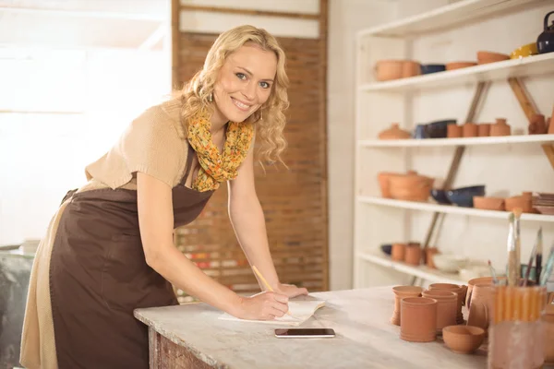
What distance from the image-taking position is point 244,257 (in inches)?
191

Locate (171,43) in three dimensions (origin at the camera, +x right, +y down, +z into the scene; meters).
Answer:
(-0.73, -0.97, 4.62)

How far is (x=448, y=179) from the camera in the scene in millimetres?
4492

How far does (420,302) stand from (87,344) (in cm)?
102

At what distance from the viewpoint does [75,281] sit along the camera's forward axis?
2066 millimetres

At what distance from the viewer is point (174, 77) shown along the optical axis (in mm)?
4625

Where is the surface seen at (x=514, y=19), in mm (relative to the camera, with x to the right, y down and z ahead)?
(1403, -972, 3971)

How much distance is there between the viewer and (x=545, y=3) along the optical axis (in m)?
3.73

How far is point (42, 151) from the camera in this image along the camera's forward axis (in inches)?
235

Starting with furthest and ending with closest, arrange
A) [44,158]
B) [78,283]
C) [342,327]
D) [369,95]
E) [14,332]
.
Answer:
[44,158]
[369,95]
[14,332]
[78,283]
[342,327]

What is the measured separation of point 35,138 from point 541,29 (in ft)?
13.9

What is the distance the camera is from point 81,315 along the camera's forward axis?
205 centimetres

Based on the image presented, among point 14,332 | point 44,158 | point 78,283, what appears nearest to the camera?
point 78,283

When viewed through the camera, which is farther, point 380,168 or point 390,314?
point 380,168

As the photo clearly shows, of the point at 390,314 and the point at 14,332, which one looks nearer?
the point at 390,314

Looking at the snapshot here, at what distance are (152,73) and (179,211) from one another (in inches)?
195

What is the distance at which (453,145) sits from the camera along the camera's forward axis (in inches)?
174

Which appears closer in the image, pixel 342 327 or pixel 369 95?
pixel 342 327

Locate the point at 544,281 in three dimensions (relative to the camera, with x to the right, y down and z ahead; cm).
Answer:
(56, 21, 142)

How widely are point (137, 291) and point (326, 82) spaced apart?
3.26 metres

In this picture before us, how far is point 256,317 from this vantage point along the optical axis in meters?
1.83

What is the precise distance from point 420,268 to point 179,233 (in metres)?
1.67

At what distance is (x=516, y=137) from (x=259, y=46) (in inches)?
73.7
